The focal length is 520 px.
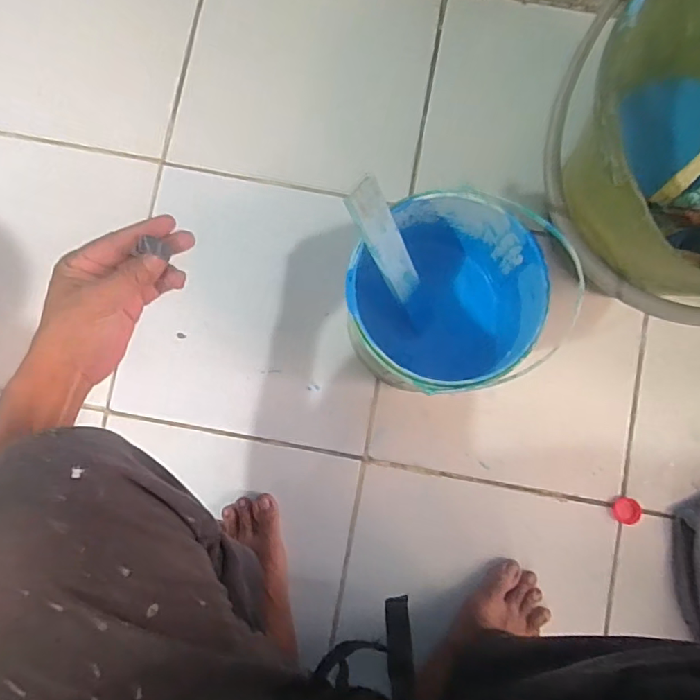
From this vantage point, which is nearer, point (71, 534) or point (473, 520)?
point (71, 534)

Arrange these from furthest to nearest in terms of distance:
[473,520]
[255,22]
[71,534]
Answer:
1. [255,22]
2. [473,520]
3. [71,534]

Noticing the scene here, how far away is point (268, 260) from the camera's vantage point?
625 millimetres

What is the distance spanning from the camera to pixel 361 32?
2.226 ft

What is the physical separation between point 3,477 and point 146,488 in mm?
71

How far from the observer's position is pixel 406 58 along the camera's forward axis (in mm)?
667

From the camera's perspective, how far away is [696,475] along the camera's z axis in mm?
602

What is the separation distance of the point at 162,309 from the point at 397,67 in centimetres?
42.6

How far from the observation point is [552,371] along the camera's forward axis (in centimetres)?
62.7

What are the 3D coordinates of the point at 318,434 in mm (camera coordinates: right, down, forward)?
(-37, 100, 620)

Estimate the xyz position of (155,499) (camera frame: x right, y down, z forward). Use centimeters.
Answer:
(-11.4, 8.7, 30.5)

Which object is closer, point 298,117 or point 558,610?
point 558,610

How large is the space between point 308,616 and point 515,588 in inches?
9.31

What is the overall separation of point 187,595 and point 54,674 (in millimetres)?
73

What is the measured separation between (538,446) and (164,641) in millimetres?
467

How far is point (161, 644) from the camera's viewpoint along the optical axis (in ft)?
0.979

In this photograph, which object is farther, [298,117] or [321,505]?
[298,117]

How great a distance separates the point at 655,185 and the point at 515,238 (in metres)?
0.211

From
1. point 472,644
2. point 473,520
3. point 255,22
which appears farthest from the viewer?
point 255,22

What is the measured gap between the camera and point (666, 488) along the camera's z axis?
1.992 feet

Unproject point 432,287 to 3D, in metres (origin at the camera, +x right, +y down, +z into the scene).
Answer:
(0.093, -0.070, 0.590)

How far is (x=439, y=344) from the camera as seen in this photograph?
573 millimetres

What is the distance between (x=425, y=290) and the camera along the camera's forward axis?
23.28 inches
